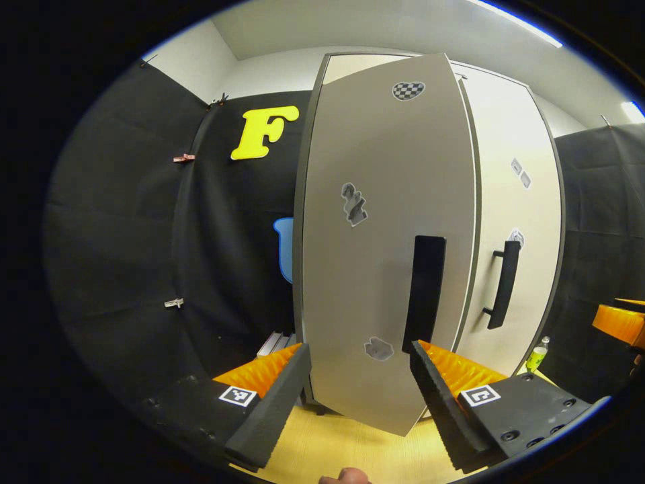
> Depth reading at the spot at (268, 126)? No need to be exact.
Around 90 centimetres.
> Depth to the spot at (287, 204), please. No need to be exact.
Around 90 centimetres.
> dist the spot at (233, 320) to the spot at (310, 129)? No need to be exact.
Around 92 centimetres.
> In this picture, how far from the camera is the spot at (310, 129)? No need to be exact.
Around 37 centimetres.
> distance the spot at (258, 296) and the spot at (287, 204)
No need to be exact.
Around 47 centimetres.
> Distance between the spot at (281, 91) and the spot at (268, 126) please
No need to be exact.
Around 31 centimetres.
